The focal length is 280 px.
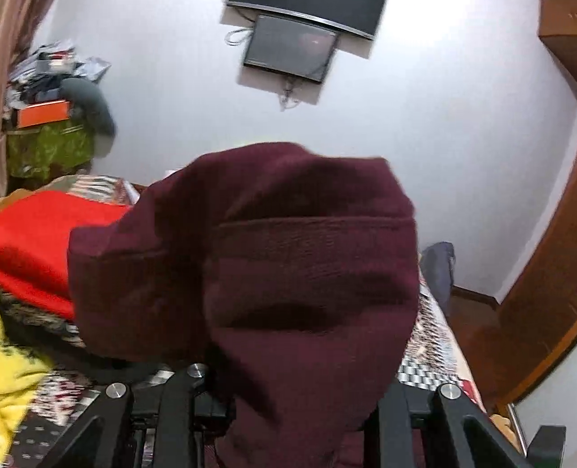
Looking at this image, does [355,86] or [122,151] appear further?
[122,151]

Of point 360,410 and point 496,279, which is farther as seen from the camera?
point 496,279

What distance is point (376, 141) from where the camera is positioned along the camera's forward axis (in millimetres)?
1315

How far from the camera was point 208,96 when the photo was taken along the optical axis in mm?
1237

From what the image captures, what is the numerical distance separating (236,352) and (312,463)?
1.61 inches

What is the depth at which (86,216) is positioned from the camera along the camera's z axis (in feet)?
0.989

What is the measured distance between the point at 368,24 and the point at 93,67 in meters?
1.475

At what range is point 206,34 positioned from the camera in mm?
1073

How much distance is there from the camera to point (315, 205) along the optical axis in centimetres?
6.5

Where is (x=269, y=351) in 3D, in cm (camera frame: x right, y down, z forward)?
(-0.5, 3.0, 6.7)

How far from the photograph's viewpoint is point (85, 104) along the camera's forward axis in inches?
40.04

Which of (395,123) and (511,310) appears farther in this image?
(511,310)

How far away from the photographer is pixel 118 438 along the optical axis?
4.2 centimetres

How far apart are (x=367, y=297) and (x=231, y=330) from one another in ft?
0.125

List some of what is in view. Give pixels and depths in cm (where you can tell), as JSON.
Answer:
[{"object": "red folded cloth", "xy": [28, 248]}, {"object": "large maroon garment", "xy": [284, 284], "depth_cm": 6.6}, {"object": "cluttered stand", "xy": [51, 109]}]

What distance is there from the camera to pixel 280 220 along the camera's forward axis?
0.217 feet

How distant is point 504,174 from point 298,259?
6.232 feet

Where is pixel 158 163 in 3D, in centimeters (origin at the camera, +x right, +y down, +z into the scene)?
(-73.1, -40.5, 140.4)
